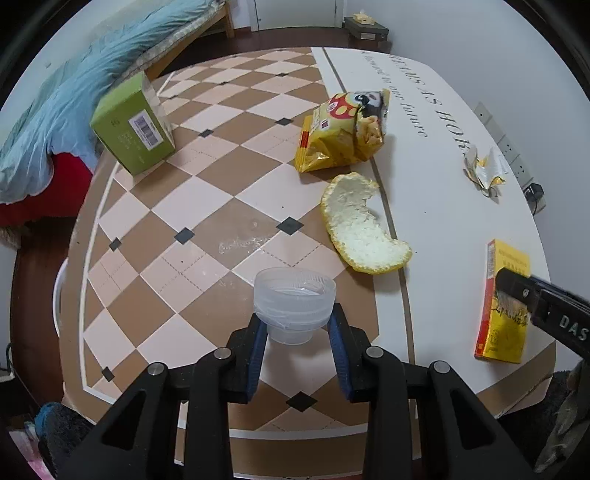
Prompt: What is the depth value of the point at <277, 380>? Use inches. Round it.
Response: 5

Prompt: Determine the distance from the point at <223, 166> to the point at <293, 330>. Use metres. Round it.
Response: 0.16

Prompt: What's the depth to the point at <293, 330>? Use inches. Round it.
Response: 4

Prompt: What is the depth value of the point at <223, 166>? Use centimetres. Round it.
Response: 19

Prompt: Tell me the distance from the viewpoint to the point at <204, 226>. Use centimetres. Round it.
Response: 17

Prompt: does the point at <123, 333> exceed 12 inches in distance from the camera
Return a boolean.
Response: False

